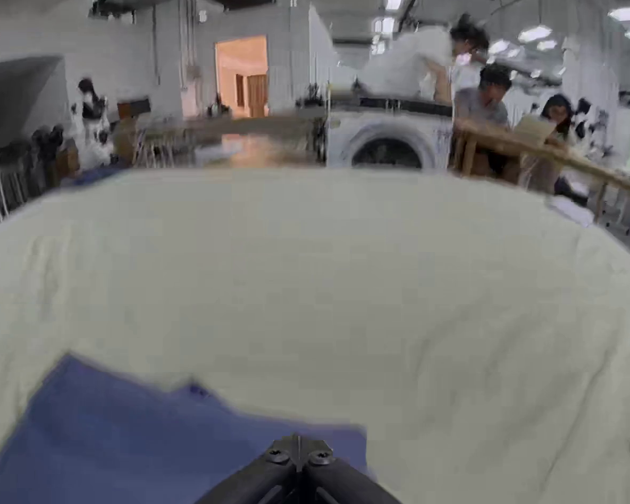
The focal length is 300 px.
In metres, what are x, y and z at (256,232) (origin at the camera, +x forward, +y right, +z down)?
(0.452, -0.088, -0.031)

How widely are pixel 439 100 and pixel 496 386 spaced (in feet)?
4.612

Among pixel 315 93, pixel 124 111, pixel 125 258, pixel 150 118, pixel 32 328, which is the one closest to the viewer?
pixel 32 328

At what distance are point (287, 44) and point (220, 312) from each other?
656.0 cm

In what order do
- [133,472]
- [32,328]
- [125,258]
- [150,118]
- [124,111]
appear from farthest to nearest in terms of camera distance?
[150,118]
[124,111]
[125,258]
[32,328]
[133,472]

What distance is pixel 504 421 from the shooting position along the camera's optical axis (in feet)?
0.555

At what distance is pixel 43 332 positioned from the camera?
0.236 m

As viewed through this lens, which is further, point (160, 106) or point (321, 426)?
point (160, 106)

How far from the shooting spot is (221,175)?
33.62 inches

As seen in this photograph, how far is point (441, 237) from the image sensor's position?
45.4cm

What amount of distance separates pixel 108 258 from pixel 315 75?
6.570 metres

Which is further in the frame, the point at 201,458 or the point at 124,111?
the point at 124,111

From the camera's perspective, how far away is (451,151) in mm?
1345

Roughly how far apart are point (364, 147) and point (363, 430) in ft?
4.622

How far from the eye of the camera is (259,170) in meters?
0.905

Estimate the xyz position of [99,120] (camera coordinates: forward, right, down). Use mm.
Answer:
(2955, -2615, -1776)

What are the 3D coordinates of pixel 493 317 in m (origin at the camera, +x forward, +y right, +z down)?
(0.279, 0.189, 0.061)

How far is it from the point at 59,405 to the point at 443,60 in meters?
2.027

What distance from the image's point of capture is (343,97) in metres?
1.312

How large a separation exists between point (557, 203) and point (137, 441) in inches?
44.88

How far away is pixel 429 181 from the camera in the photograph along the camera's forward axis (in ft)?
2.719

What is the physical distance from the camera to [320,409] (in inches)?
7.27
